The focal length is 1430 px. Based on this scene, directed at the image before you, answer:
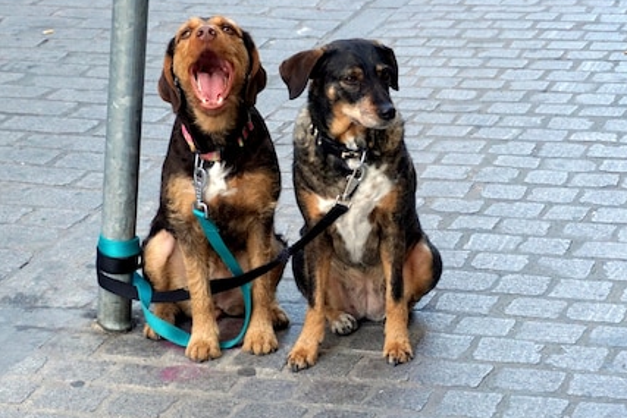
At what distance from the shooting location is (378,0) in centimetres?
1038

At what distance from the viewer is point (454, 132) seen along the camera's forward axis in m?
7.87

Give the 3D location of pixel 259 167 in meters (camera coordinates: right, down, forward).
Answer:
(-0.20, -0.15, 5.34)

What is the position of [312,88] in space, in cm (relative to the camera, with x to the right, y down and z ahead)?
(-1, -44, 524)

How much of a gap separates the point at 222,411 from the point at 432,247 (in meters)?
1.09

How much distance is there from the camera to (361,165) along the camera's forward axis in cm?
520

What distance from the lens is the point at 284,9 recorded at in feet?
33.6

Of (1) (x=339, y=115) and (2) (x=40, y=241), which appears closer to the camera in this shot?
(1) (x=339, y=115)

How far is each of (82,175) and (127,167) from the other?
1.90m

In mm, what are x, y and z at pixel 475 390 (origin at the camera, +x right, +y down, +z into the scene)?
(578, 652, 5146)

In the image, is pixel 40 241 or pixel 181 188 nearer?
pixel 181 188

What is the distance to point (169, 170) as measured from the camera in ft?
17.7

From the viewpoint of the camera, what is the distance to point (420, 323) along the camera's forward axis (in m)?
5.69

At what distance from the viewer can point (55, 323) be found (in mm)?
5801

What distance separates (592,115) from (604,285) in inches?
90.7

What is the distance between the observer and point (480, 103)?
8.32m

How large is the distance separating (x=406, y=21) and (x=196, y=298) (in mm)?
4857

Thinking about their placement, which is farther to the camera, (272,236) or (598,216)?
(598,216)

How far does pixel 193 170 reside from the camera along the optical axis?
5.32m

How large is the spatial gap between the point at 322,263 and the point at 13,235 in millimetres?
1882

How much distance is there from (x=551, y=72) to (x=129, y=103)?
159 inches
